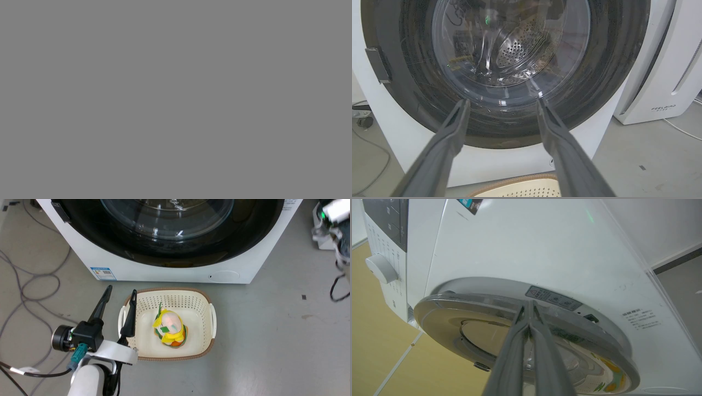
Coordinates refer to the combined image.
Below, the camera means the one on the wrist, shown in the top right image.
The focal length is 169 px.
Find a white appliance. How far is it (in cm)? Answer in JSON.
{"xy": [673, 60], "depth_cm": 61.0}
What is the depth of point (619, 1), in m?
0.276
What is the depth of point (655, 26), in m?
0.587
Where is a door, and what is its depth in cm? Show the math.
Location: (607, 60)
Edges: (382, 61), (634, 61)
Size in pixels = 634 − 382 = 252 px
Actual size ≈ 45.7 cm
Depth = focal length × actual size ÷ size in pixels = 169 × 45.7 ÷ 252 = 30.6 cm
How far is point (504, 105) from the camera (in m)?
0.400
